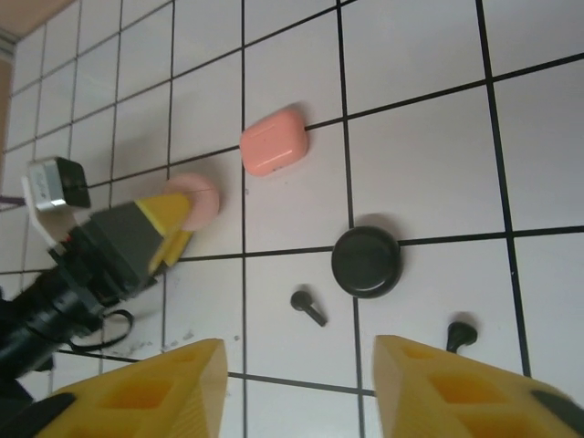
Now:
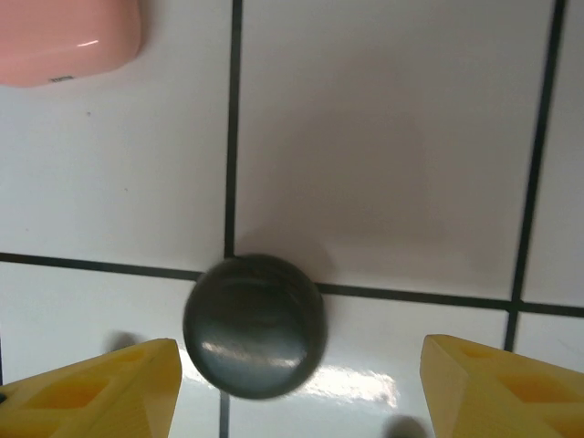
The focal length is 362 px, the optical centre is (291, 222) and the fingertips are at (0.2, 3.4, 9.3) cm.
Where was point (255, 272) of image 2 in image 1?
[362, 231]
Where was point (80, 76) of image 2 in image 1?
[284, 166]
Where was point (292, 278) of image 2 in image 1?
[382, 234]
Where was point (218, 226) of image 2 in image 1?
[345, 216]
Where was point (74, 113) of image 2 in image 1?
[281, 183]
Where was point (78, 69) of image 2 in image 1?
[284, 163]
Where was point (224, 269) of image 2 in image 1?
[348, 233]
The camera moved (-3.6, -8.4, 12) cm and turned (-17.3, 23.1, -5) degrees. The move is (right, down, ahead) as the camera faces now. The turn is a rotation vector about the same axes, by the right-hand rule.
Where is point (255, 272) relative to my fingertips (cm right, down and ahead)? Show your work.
In image 1: (362, 231)
Lens distortion: small
With the camera's turn undone = (362, 231) rotated by (17.3, -23.1, 5) degrees = (217, 117)
Shift in y = 117 − 272 = -155 px
Pixels from centre = 117 − 222 = -105 px
Depth = (focal length × move down − pixels from centre × move ahead) ÷ shift = (362 × (-8.4) − (-105) × 12) ÷ (-155) = (-3040.8 − (-1260)) ÷ (-155) = -1780.8 ÷ (-155) = 11.5 cm
Right of the camera = (x − centre x) × depth ÷ focal length = (255 − 291) × 11.5 ÷ 362 = -1.1 cm
Down from the camera = (y − centre y) × depth ÷ focal length = (272 − 222) × 11.5 ÷ 362 = 1.6 cm
Offset = (right, down, depth) − fingertips = (-1.1, 1.6, 11.5) − (0.2, 3.4, 9.3) = (-1.3, -1.8, 2.2) cm
Between the fingers? no
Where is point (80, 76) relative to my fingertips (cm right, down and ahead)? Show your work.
In image 1: (284, 166)
Lens distortion: small
With the camera's turn undone = (284, 166) rotated by (17.3, -23.1, 5) degrees = (130, 23)
Shift in y = 23 − 76 = -53 px
Pixels from centre = 23 − 222 = -199 px
Depth = (focal length × move down − pixels from centre × move ahead) ÷ shift = (362 × (-8.4) − (-199) × 12) ÷ (-53) = (-3040.8 − (-2388)) ÷ (-53) = -652.8 ÷ (-53) = 12.3 cm
Right of the camera ≈ -7.3 cm
Down from the camera ≈ -5.1 cm
Offset = (right, down, depth) − fingertips = (-7.3, -5.1, 12.3) − (0.2, 3.4, 9.3) = (-7.5, -8.5, 3.0) cm
Between the fingers? no
